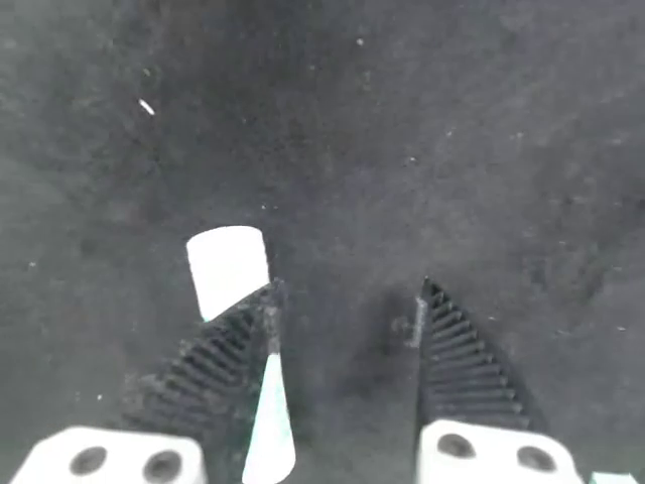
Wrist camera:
1. What's the length of the vector from the marker located at column 228, row 268 to the surface at column 98, row 370?
61 millimeters
2. Quick one: depth of the marker located at column 228, row 268?
141 millimeters
3. The surface at column 98, row 370 is it farther from camera than the surface at column 258, row 165? Return a boolean.
True
4. Check if the surface at column 409, row 264 is closer to camera than the surface at column 501, row 420. Return a boolean.
False
5. How far away does the surface at column 500, row 326 sit from the point where this was shot?
153 millimeters
6. What's the distance to the surface at column 550, row 174 from the camera position?
137 millimeters
7. Find the depth of the surface at column 208, row 187.
136 millimeters
